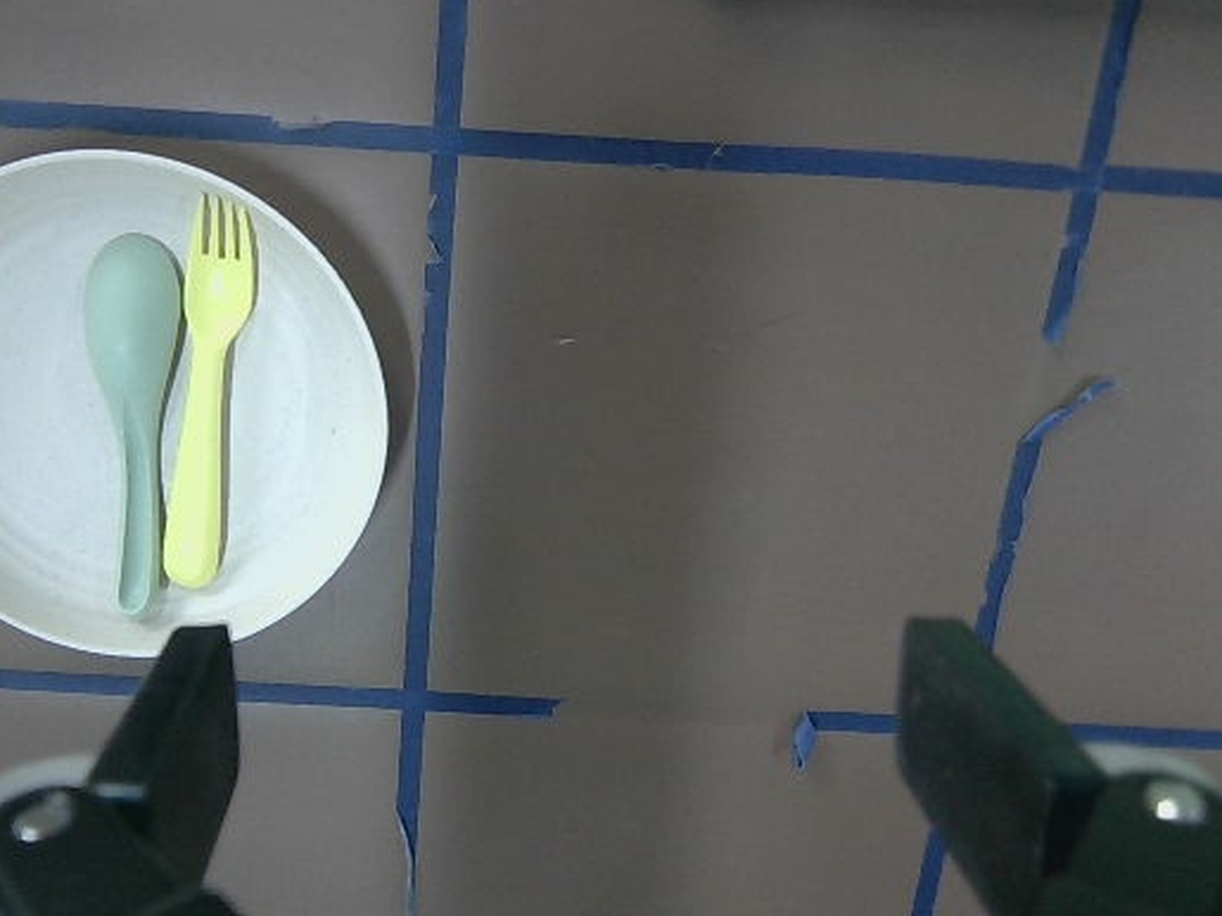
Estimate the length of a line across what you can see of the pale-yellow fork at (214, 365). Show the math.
Physical size ~ 15.6 cm
Opposite edges: (197, 588), (227, 200)
Apparent size = sqrt((227 - 197)**2 + (588 - 200)**2) = 389 px
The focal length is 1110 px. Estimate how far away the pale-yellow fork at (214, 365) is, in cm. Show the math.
Distance from the camera = focal length * physical size / apparent size = 1110 * 15.6 / 389 = 44.5 cm
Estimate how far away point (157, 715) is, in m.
0.119
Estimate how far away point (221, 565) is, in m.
0.454
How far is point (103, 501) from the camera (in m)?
0.451
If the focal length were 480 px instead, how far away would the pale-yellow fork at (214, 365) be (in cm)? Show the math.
Distance from the camera = focal length * physical size / apparent size = 480 * 15.6 / 389 = 19.2 cm
